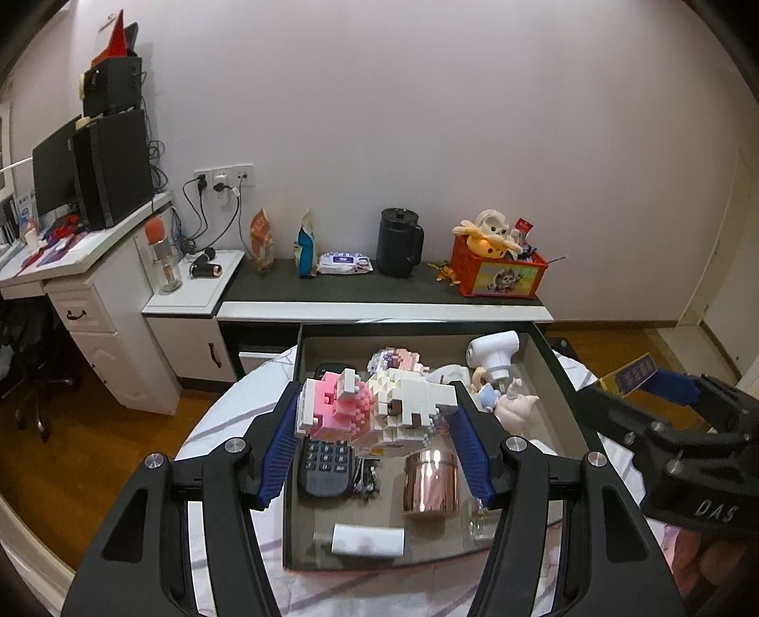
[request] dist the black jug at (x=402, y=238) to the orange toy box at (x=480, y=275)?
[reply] 0.301m
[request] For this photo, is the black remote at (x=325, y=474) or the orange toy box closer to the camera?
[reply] the black remote
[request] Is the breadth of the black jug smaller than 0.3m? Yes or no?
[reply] yes
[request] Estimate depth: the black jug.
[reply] 0.953m
